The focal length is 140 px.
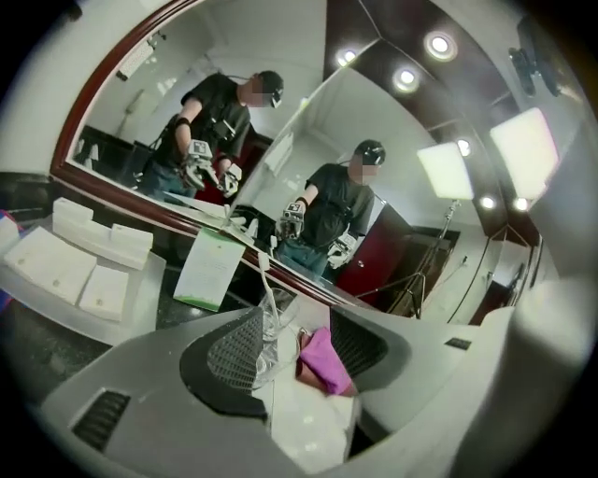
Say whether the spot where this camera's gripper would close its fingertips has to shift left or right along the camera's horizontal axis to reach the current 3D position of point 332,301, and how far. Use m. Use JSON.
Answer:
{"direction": "right", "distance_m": 0.087}

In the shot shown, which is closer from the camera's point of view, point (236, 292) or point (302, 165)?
point (236, 292)

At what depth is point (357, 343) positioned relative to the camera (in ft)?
0.238

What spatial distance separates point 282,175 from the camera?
1640 millimetres

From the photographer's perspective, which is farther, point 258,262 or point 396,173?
point 396,173

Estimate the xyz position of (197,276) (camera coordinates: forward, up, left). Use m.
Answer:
(0.225, -0.075, 0.181)

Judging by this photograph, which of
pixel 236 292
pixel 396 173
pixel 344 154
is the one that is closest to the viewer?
pixel 236 292

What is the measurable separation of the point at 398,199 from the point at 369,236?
0.729 meters

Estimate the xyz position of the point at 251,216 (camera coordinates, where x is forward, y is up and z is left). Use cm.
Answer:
(164.1, 24.4, 52.7)

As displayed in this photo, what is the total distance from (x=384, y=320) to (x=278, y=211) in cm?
169.2

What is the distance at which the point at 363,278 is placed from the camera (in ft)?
5.744

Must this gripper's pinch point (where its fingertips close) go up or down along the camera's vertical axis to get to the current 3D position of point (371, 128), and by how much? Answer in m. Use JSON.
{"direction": "up", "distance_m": 1.100}

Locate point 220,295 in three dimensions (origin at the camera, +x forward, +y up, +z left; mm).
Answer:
(250, -118, 149)

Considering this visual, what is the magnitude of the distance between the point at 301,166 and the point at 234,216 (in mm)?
1003

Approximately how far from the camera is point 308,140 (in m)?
1.602

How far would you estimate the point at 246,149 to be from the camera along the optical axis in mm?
2081

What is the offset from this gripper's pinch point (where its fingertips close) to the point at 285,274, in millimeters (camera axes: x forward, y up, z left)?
(212, -35, 32)

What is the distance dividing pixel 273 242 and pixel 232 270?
16.2 cm

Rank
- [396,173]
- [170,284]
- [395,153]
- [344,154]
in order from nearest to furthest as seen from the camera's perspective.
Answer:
1. [170,284]
2. [395,153]
3. [396,173]
4. [344,154]

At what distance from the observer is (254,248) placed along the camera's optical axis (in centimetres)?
31.3

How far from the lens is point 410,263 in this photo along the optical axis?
168.9 centimetres

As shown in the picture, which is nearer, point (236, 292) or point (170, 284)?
point (170, 284)

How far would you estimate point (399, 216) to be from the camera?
67.29 inches

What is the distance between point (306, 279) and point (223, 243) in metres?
0.204

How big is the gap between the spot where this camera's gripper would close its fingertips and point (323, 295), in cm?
25.6

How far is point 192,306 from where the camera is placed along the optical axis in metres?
0.219

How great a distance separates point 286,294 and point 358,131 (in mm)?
1682
